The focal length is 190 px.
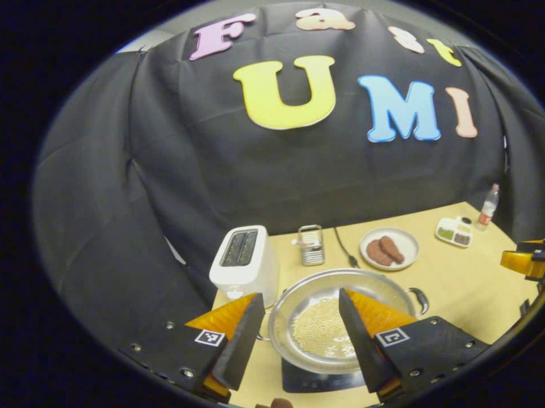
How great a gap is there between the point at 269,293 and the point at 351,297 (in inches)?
13.51

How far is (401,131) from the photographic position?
1.640 ft

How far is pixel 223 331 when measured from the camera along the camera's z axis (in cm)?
7.9

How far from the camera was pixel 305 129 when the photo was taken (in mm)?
546

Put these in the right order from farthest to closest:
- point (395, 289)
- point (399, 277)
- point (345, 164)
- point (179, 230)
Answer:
point (179, 230) > point (345, 164) > point (399, 277) > point (395, 289)

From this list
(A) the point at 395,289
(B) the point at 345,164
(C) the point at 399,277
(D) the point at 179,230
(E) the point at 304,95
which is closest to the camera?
(A) the point at 395,289

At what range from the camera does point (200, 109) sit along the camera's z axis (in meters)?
0.525

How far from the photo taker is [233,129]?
560mm

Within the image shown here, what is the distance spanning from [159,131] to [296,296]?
77.4 centimetres

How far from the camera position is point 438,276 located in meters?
0.295

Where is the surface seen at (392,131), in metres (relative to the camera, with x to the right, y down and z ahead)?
(0.424, -0.310, 0.509)

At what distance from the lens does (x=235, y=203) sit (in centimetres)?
70.0

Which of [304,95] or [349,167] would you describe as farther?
[349,167]

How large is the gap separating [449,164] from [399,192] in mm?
341

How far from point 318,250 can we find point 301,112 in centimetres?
51.6

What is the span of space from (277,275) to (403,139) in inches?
28.14

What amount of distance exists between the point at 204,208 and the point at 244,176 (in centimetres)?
23.6

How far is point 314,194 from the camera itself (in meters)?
0.663

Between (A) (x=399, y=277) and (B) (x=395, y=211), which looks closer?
(A) (x=399, y=277)

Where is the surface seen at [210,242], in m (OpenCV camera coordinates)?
(-0.301, 0.206, 0.814)

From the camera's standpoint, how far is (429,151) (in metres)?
0.511

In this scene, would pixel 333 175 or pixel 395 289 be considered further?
pixel 333 175

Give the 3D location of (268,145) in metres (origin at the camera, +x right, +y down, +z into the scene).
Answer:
(-0.019, -0.221, 0.583)
